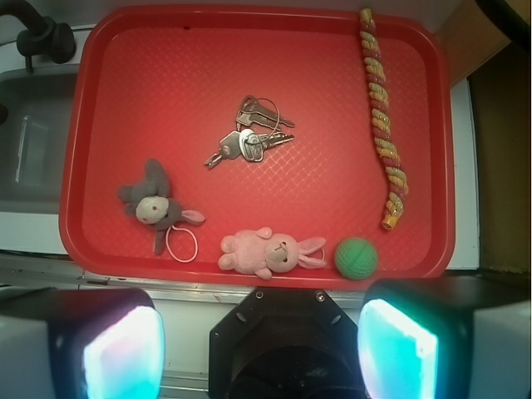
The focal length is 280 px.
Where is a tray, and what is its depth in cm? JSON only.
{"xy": [91, 240], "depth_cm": 29.8}
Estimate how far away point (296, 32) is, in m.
0.315
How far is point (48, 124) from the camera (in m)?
0.320
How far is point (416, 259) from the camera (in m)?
0.287
